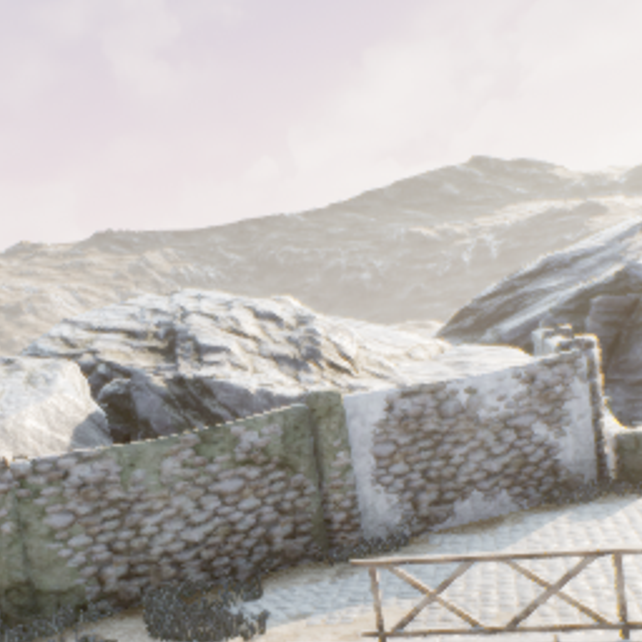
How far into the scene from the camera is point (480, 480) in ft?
54.9

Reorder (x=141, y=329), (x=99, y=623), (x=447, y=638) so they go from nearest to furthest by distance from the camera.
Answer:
(x=447, y=638)
(x=99, y=623)
(x=141, y=329)

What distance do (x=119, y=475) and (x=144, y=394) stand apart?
13.2 feet

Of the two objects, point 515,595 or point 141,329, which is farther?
point 141,329

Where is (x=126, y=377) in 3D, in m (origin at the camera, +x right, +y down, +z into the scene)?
(-5.23, 1.57, 21.04)

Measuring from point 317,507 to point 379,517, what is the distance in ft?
4.45

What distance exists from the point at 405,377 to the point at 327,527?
894cm

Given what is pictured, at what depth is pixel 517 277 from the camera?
38.0m

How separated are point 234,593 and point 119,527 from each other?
2396mm

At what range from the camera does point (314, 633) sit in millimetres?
11341

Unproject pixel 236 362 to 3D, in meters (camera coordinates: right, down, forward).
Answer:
(-2.40, 1.26, 22.33)

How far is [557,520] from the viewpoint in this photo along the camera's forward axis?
15.9 meters

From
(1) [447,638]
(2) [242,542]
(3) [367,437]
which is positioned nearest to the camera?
(1) [447,638]

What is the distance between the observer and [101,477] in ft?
44.7

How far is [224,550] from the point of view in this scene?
1443cm

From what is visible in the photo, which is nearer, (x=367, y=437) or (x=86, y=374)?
(x=367, y=437)

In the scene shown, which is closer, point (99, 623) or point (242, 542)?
point (99, 623)

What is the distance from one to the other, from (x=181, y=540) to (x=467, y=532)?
562cm

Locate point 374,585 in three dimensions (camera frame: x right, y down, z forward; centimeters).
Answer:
(71, 356, 1050)

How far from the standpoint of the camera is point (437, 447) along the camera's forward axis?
53.8ft

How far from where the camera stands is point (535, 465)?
17303 mm

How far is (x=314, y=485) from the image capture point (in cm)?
1527

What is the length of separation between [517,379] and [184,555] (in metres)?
7.71
